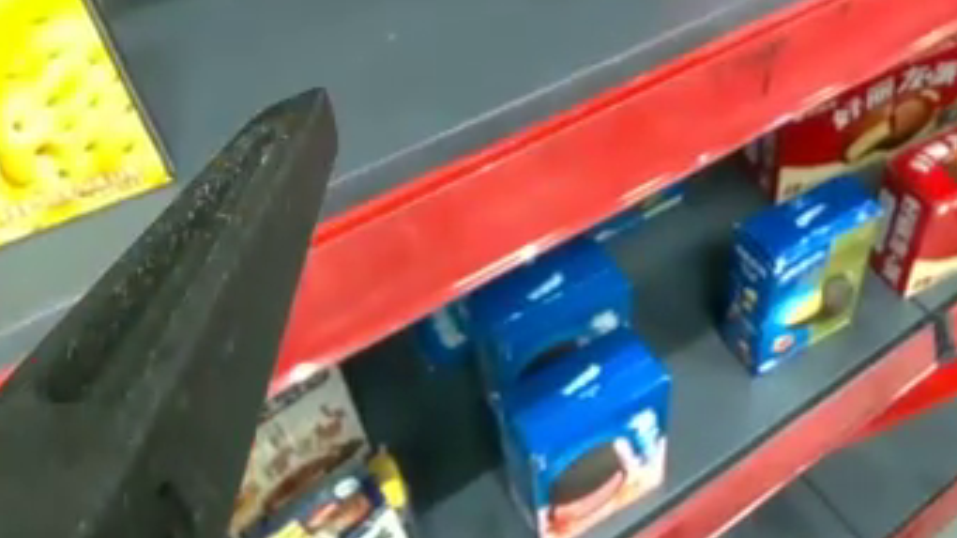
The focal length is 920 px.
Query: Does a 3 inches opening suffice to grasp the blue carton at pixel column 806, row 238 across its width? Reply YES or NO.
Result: NO
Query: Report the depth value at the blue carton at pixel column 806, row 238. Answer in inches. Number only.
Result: 24.2
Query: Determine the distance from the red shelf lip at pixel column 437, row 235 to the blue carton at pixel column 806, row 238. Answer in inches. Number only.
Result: 15.2
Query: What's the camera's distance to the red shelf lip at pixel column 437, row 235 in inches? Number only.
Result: 10.7
